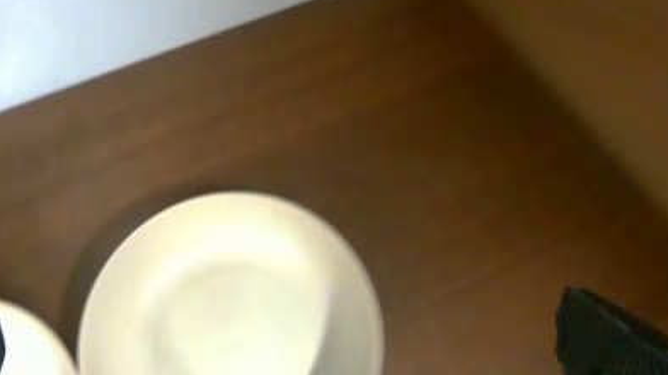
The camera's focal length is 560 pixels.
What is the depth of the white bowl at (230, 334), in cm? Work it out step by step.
Real size ≈ 20.7 cm
Edges: (84, 311), (379, 311)
Size in pixels = 379 - 84 = 295 px
Depth = focal length * real size / size in pixels = 560 * 20.7 / 295 = 39.3 cm
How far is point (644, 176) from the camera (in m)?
0.48
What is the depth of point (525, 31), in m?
0.55
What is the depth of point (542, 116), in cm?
51.7
